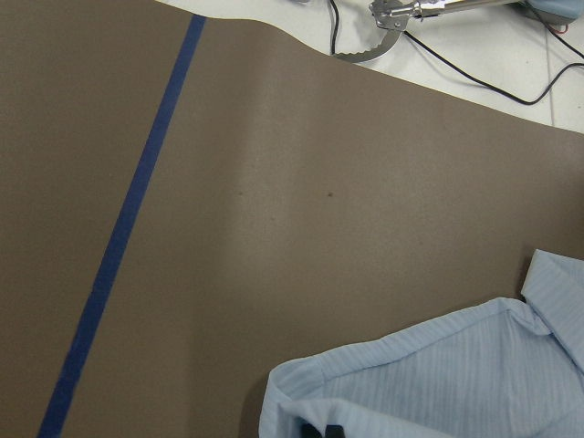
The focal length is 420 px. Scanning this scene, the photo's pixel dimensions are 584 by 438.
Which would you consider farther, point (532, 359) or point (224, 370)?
point (532, 359)

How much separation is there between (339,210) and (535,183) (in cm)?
16.9

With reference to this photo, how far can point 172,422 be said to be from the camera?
0.220 meters

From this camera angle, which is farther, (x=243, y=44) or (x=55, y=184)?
(x=243, y=44)

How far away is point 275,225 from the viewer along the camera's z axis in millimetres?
271

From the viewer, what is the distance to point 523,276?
0.303 meters

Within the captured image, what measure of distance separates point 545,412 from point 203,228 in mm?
246

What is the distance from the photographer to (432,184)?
1.022 ft

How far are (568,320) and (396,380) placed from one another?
0.135 metres

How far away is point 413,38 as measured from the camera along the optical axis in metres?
0.508

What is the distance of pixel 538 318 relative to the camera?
28.8 centimetres

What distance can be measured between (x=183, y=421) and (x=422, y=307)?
15.9cm

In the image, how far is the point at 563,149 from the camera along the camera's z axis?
355mm

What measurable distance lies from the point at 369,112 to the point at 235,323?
18.4 cm

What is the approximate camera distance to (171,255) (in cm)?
24.9

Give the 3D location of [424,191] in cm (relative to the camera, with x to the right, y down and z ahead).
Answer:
(9.6, -2.2, 30.8)

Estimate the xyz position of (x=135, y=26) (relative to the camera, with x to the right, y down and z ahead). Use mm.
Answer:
(-110, -138, 298)

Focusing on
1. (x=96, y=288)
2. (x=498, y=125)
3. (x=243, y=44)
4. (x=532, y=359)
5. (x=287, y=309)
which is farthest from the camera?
(x=498, y=125)

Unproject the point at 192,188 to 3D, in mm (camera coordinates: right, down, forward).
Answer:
(-63, -21, 266)

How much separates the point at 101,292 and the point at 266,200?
0.111 m

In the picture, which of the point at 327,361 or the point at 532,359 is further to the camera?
the point at 532,359

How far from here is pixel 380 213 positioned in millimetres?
293

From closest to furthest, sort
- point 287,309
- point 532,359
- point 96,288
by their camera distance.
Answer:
point 96,288
point 287,309
point 532,359
